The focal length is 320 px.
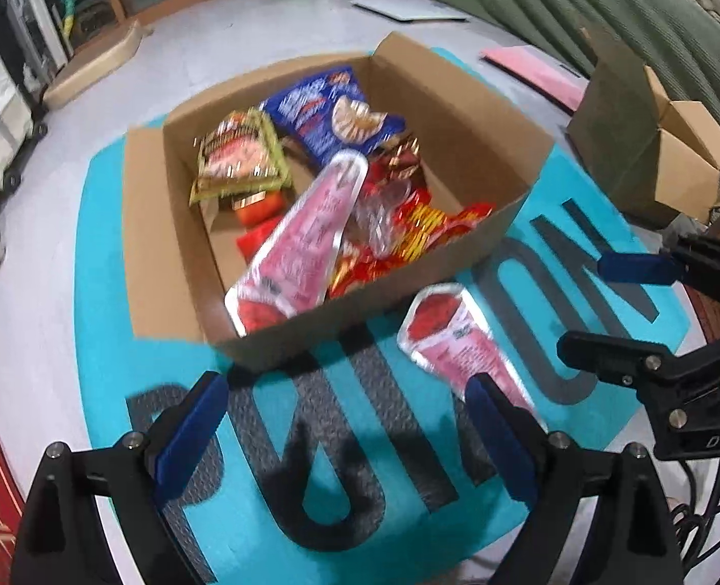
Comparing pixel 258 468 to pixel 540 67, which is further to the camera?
pixel 540 67

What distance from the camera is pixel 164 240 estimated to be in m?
0.160

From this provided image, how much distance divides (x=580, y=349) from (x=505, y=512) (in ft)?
0.524

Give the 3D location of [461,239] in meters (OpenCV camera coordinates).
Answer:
(0.059, -0.031, 0.174)

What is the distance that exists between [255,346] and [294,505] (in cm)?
12.2

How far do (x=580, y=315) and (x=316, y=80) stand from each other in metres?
0.335

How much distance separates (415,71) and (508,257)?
7.70 inches

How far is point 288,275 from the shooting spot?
0.711ft

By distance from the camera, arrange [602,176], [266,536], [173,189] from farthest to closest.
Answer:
1. [602,176]
2. [173,189]
3. [266,536]

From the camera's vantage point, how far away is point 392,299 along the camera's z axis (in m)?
0.213

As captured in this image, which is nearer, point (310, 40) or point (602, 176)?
point (602, 176)

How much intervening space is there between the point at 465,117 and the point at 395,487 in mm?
286

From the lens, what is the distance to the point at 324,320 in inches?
7.04

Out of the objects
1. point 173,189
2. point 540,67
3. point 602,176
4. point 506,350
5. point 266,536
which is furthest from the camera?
point 540,67

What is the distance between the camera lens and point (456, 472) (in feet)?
0.629

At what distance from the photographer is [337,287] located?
23.1 centimetres

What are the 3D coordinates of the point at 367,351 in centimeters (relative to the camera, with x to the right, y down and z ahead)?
(0.6, 4.4, 23.0)

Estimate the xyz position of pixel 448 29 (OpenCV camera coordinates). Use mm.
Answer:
(221, -631, 536)

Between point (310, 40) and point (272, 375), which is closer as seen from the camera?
point (272, 375)

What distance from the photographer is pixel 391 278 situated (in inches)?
6.73

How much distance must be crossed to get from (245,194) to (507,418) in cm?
23.0

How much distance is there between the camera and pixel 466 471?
0.192 meters

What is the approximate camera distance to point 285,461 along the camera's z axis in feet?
0.641
